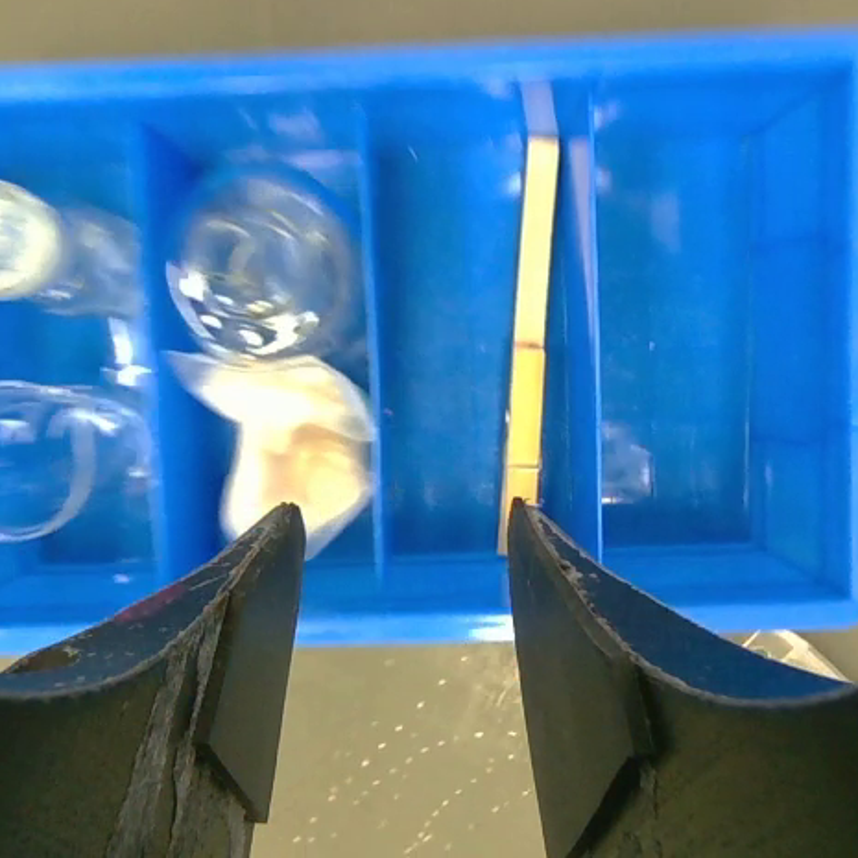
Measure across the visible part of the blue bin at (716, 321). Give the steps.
Real size ≈ 19.7 cm
Edges: (363, 52), (383, 642)
Size in the image = √((383 - 363)² + (642 - 52)²) = 590 px
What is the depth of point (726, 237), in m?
0.315
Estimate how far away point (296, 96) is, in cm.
24.3
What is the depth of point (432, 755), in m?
0.341
